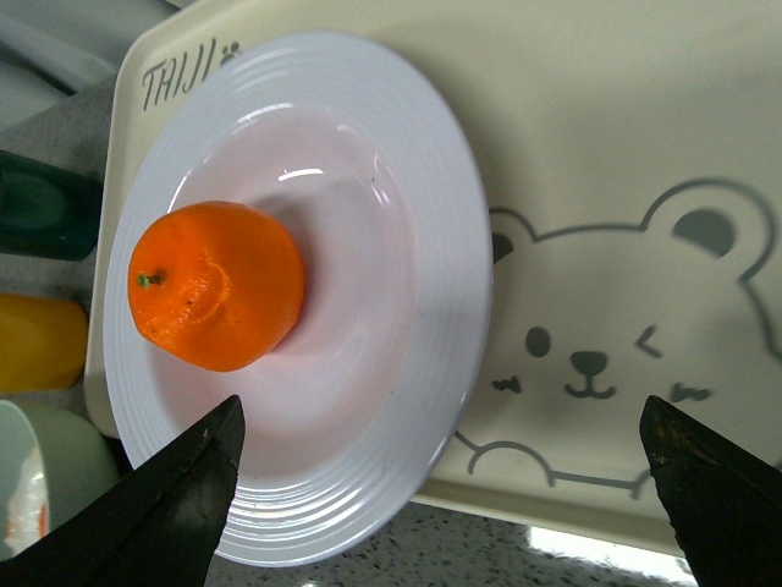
With a barrier placed midway between the orange at (215, 272) and the yellow cup at (42, 330), which side of it in the image, left or right, would the arm reach to grab the orange at (215, 272)?
Answer:
right
Stretching a string straight from the camera to each, which of the orange at (215, 272) or the yellow cup at (42, 330) needs less string?
Answer:
the orange
To drag the orange at (215, 272) toward the middle of the image, which side of it do you hold, right or left?
Answer:
right
If the yellow cup at (42, 330) were shoved to the right across the picture, would it head toward the middle or the edge?
Answer:
the middle
Comparing closeness to the camera, which of these claims is a mistake: the orange at (215, 272) is nearer or the yellow cup at (42, 330) is nearer?
Answer:
the yellow cup is nearer
